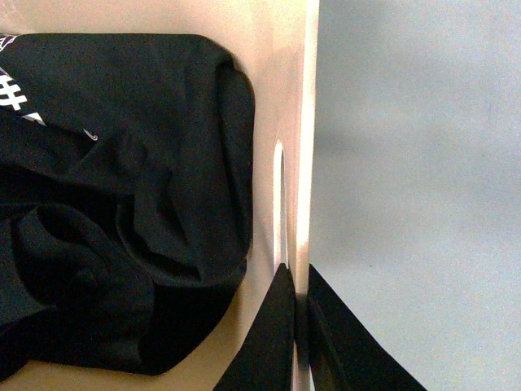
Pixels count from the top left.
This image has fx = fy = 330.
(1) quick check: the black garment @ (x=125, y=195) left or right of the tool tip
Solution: left
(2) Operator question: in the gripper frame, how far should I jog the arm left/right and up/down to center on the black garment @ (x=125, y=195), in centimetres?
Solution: left by 10.5 cm and down by 4.4 cm
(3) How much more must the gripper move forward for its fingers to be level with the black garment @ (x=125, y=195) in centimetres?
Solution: 12.7 cm
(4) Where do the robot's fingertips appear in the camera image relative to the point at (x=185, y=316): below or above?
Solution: above
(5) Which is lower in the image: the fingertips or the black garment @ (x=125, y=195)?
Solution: the fingertips
